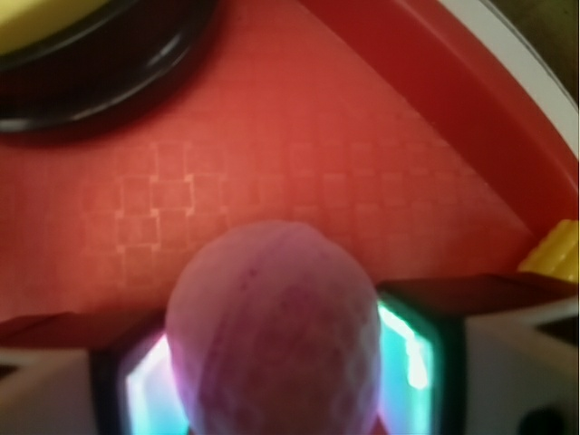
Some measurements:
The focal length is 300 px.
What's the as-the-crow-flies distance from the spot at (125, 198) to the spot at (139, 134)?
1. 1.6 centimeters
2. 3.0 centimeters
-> 1
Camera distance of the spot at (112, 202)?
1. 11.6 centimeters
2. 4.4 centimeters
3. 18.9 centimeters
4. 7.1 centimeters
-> 4
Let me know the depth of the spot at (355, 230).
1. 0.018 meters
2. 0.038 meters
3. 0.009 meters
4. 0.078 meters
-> 4
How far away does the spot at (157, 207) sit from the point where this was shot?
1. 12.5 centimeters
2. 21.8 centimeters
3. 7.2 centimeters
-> 3
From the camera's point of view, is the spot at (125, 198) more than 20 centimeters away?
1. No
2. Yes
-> 1
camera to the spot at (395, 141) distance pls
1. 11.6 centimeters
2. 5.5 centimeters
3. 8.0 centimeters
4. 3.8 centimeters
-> 3
